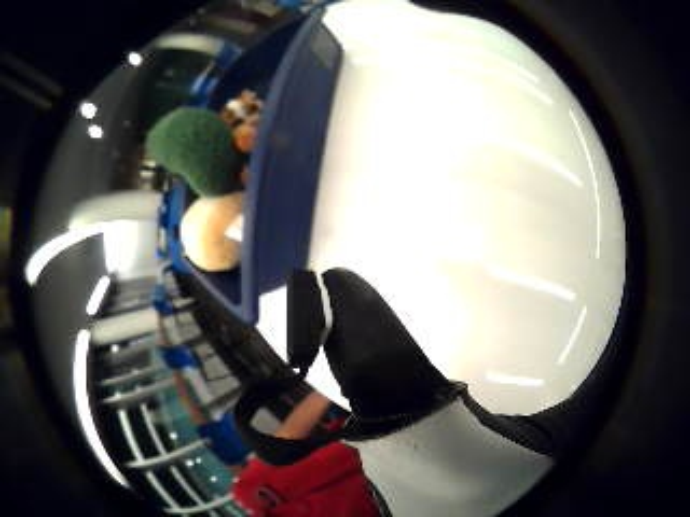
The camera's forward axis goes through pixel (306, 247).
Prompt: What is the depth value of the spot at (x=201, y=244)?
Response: 18.2 cm

